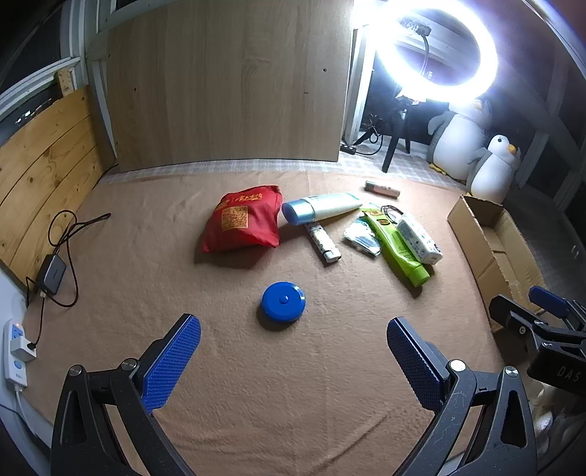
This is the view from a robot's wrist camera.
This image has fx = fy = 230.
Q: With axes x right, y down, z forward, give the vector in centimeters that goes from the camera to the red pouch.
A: (-6.5, -3.3, 28.2)
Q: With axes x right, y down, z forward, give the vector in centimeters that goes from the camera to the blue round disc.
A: (-1.2, 5.9, 25.3)
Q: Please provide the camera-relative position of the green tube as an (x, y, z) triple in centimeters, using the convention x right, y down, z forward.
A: (15.2, -0.3, 31.1)
